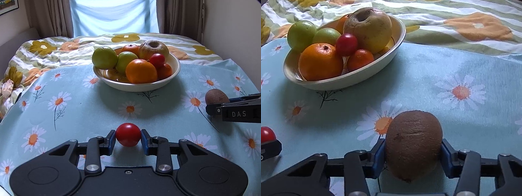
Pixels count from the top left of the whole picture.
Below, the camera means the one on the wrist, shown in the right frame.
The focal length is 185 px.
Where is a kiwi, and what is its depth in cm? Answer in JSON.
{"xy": [414, 145], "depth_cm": 11.9}
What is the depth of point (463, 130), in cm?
17.9
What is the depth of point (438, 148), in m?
0.12
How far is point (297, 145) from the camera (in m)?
0.18
